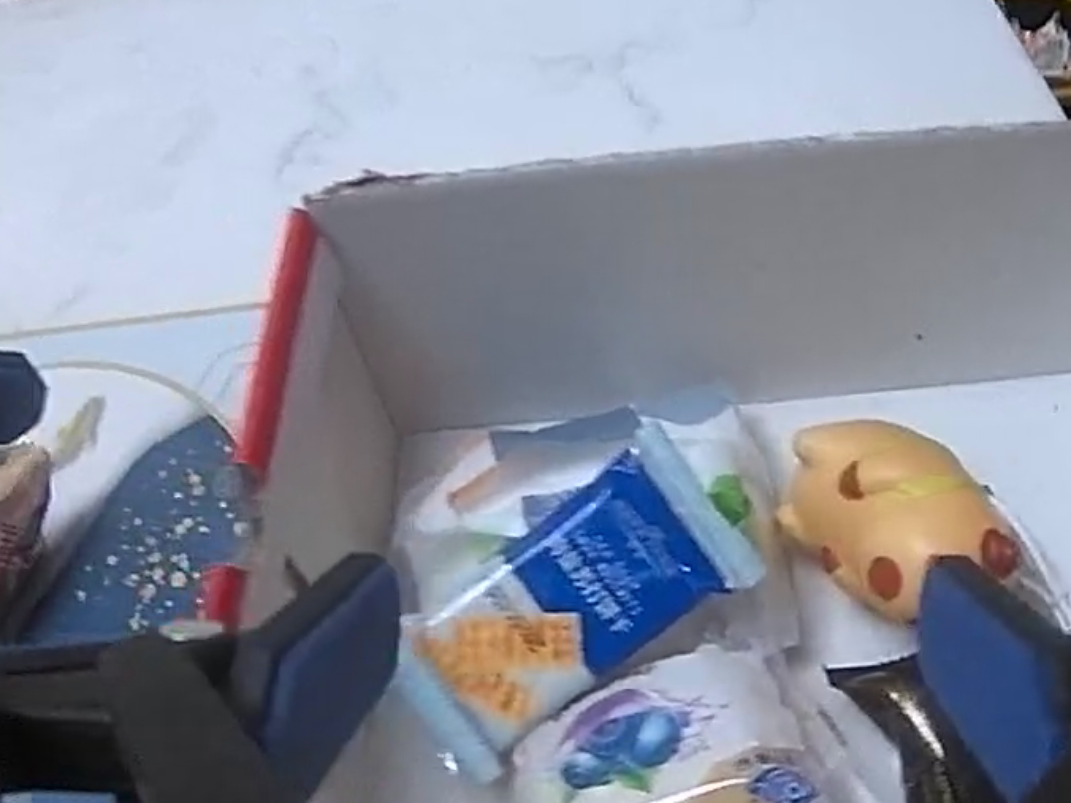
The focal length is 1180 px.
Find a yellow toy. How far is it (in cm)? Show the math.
Pixel: (880, 502)
Edge pixels: (831, 577), (952, 456)
Apparent span = sqrt((952 - 831)**2 + (577 - 456)**2) = 171 px
Physical span ~ 4.7 cm
Depth = focal length * physical span / apparent span = 1180 * 4.7 / 171 = 32.4 cm
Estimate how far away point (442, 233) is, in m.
0.338
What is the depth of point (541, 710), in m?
0.289
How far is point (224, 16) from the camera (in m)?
0.614
